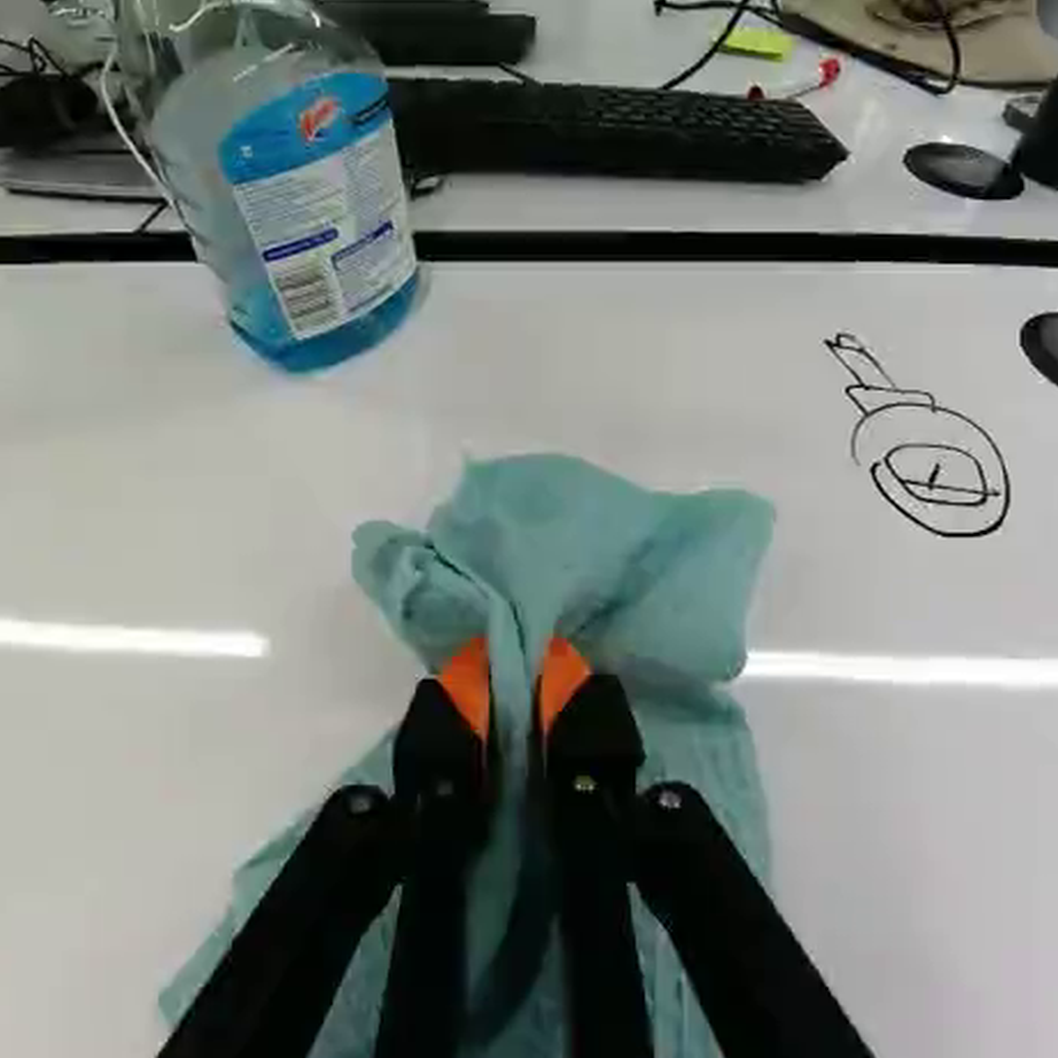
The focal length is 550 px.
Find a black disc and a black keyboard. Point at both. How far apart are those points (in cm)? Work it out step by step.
Black disc: pixel (960, 168), depth ≈ 41.7 cm
Black keyboard: pixel (455, 122), depth ≈ 39.1 cm
Gap across the image ≈ 39.1 cm
Depth gap = 41.7 − 39.1 = 2.6 cm
Straight-line distance = √(gap across the image² + depth gap²) = √(39.1² + 2.6²) = 39.2 cm
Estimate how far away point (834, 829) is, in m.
0.183
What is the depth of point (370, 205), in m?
0.266
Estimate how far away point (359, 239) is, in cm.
27.0
